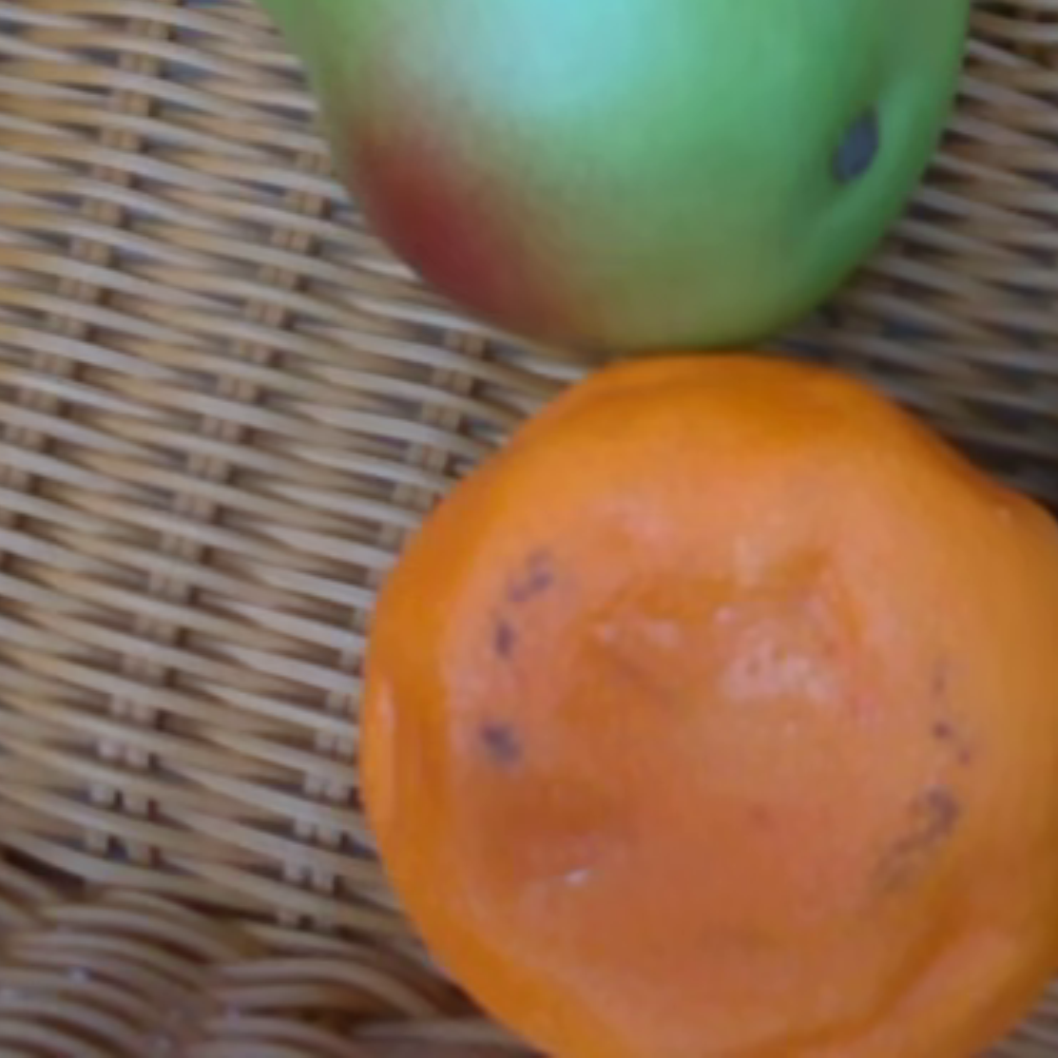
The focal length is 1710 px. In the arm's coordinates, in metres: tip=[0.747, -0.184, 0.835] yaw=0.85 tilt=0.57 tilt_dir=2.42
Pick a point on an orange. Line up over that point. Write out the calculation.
Orange: pixel (740, 700)
Going straight down, the gripper lands at: (656, 803)
Offset right in the picture: about 0.008 m
Offset up in the picture: about 0.008 m
Picture right, in the arm's axes = (cos(yaw), sin(yaw)) = (cos(0.85), sin(0.85)) = (0.660, 0.751)
Picture up, in the arm's axes = (-sin(yaw), cos(yaw)) = (-0.751, 0.660)
Move = offset right * picture right + offset up * picture up = 0.008 * (0.660, 0.751) + 0.008 * (-0.751, 0.660) = (-0.001, 0.011) m
New position = tip + move = (0.747, -0.184) + (-0.001, 0.011) = (0.746, -0.173) m
Length of the move = sqrt((-0.001)^2 + 0.011^2) = 0.011 m
Lined up already (within 0.02 m)? 0.011 < 0.02, so yes
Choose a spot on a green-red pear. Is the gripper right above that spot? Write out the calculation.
Green-red pear: pixel (591, 7)
Going straight down, the gripper lands at: (656, 803)
Offset right in the picture: about -0.005 m
Offset up in the picture: about 0.065 m
Picture right, in the arm's axes = (cos(yaw), sin(yaw)) = (cos(0.85), sin(0.85)) = (0.660, 0.751)
Picture up, in the arm's axes = (-sin(yaw), cos(yaw)) = (-0.751, 0.660)
Move = offset right * picture right + offset up * picture up = -0.005 * (0.660, 0.751) + 0.065 * (-0.751, 0.660) = (-0.052, 0.039) m
New position = tip + move = (0.747, -0.184) + (-0.052, 0.039) = (0.695, -0.145) m
Length of the move = sqrt((-0.052)^2 + 0.039^2) = 0.065 m
Lined up (within 0.02 m)? 0.065 >= 0.02, so no
